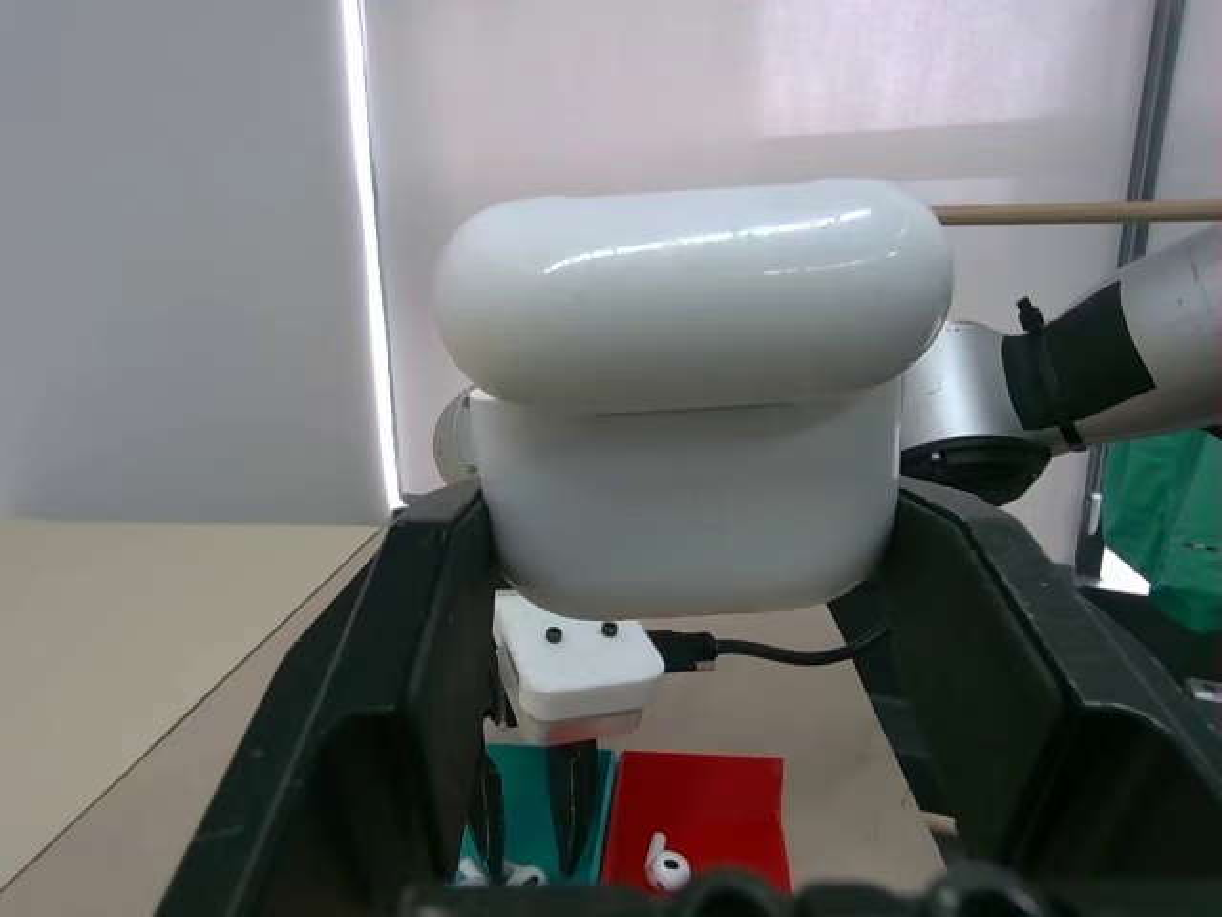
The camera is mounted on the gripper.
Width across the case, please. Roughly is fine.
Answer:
I'd say 0.05m.
